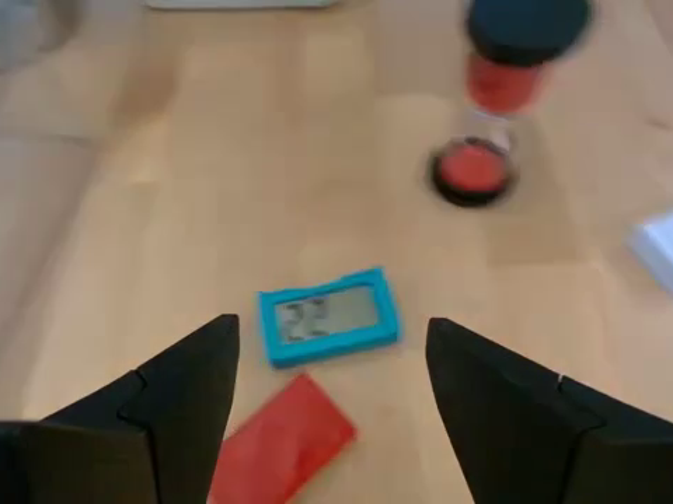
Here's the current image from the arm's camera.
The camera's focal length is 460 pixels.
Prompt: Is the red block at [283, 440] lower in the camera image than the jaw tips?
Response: Yes.

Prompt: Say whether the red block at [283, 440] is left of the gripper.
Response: Yes.

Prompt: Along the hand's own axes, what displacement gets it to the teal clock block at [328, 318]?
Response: Right 0.8 centimeters, down 4.5 centimeters, forward 9.4 centimeters.

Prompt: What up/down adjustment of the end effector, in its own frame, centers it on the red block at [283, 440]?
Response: Down 7.8 centimeters.

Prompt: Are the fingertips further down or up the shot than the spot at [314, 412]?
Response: Up.

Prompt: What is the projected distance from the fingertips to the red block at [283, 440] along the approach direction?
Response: About 5.1 centimeters.

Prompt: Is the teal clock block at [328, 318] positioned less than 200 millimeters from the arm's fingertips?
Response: Yes.

